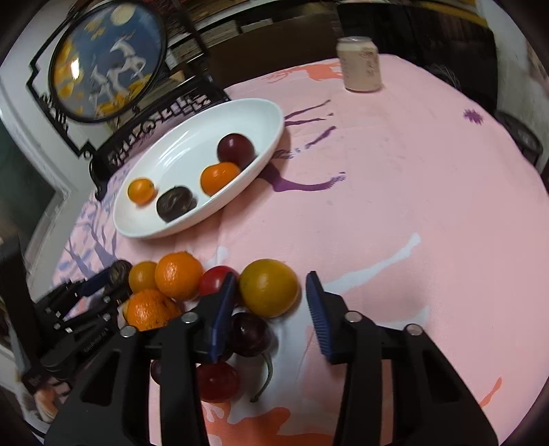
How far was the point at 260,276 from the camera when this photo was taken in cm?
11.7

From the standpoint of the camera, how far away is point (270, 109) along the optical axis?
0.241 metres

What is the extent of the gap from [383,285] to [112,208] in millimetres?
432

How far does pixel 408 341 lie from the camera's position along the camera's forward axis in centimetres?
5.9

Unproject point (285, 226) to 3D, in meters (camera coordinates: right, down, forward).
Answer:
(0.011, 0.002, 0.169)

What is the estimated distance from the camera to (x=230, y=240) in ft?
0.586

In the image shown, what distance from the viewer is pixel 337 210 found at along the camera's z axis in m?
0.161

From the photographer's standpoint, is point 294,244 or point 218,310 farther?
point 294,244

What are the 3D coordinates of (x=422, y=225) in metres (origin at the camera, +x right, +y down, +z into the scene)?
(0.110, 0.001, 0.126)

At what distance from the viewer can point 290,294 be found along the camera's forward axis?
0.384ft

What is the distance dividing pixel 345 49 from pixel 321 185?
0.233 metres

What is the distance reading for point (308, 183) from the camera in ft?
0.616

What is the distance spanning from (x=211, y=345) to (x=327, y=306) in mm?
52

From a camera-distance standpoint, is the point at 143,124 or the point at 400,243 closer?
the point at 400,243

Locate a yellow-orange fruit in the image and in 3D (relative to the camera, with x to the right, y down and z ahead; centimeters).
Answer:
[268, 287], at (-0.2, 3.5, 11.3)

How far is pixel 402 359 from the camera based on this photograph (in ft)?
0.187

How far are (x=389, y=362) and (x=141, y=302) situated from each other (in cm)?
16.5

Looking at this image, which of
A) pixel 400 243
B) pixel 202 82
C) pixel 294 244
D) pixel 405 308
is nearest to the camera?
pixel 405 308
